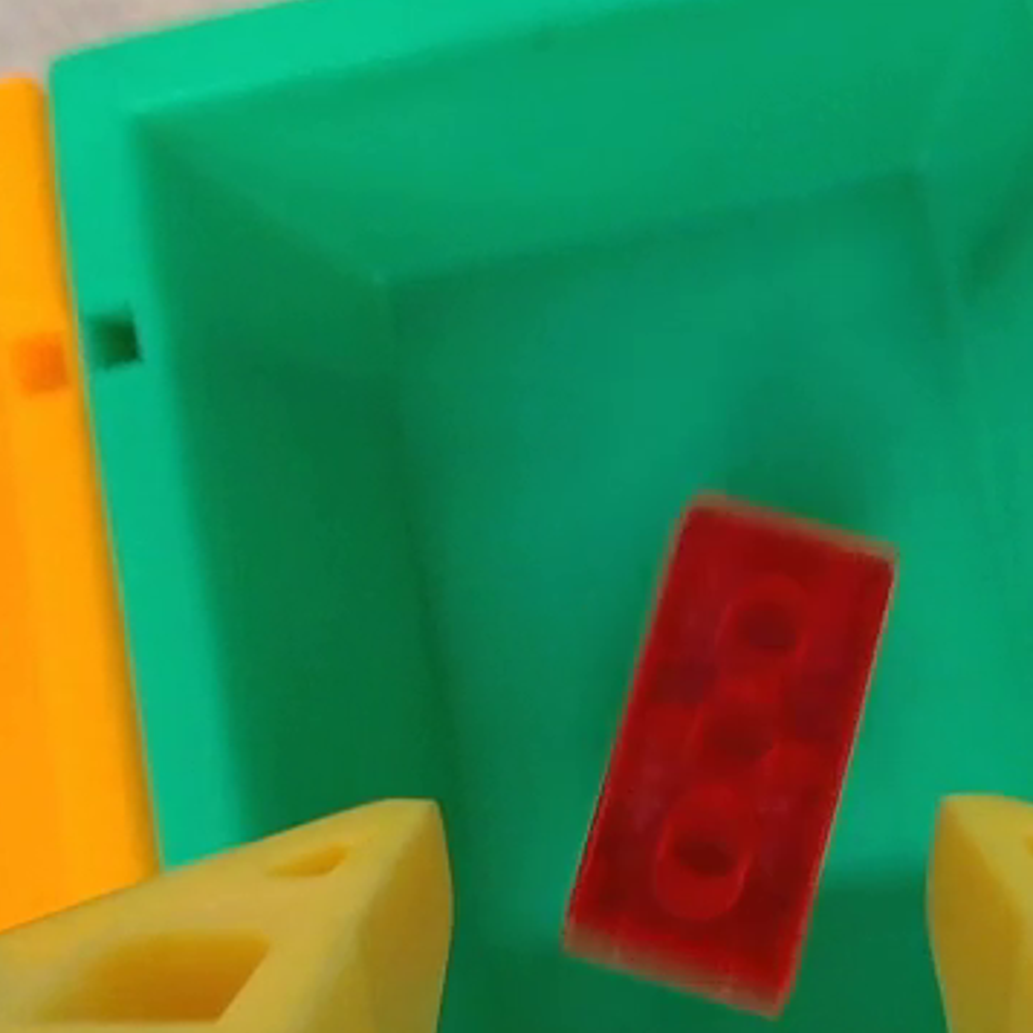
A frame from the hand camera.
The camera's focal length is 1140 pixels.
depth of the red two-stud-wide brick (cm) = 14.1
the red two-stud-wide brick width, estimated (cm) = 2.8
est. length of the red two-stud-wide brick (cm) = 6.0
the red two-stud-wide brick at (x=730, y=750) ↔ the green bin at (x=276, y=484) distance (cm) = 6.6
